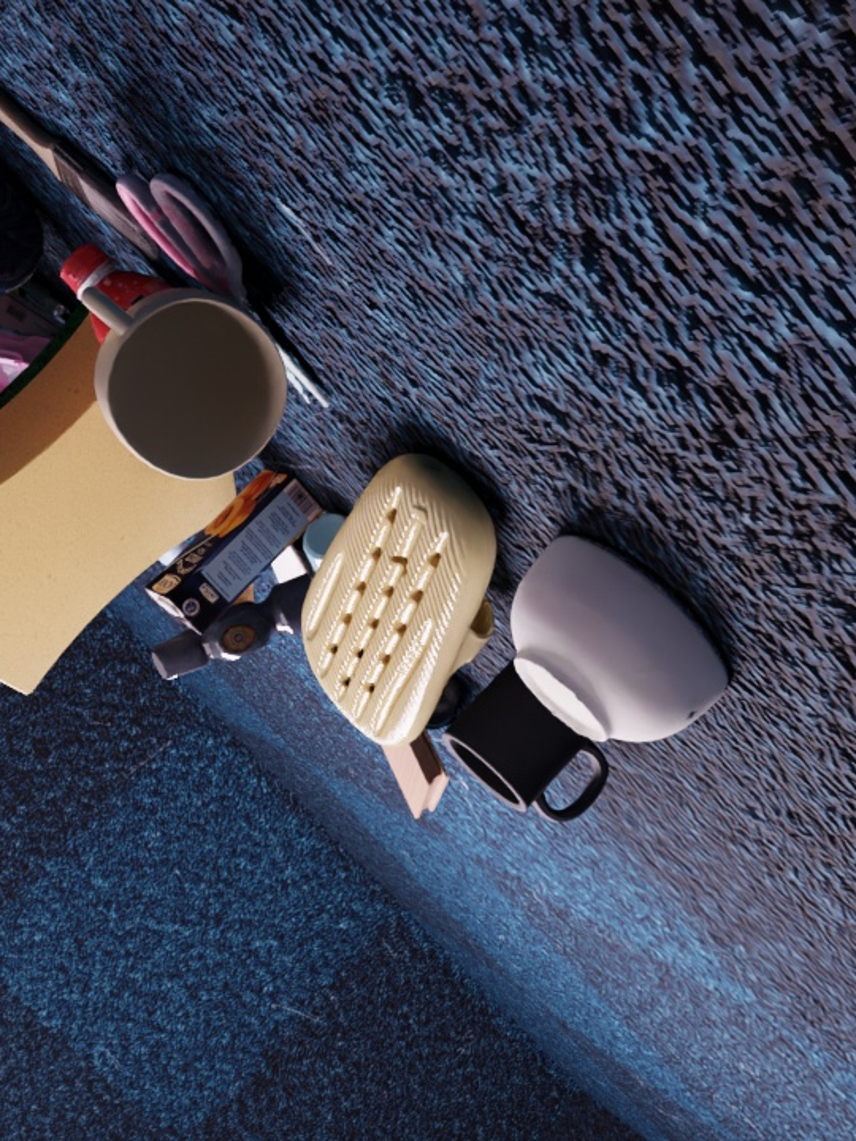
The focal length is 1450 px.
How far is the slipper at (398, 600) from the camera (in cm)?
87.7
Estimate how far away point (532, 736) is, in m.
0.895
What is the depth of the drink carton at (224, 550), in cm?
105.6
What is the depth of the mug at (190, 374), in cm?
79.2
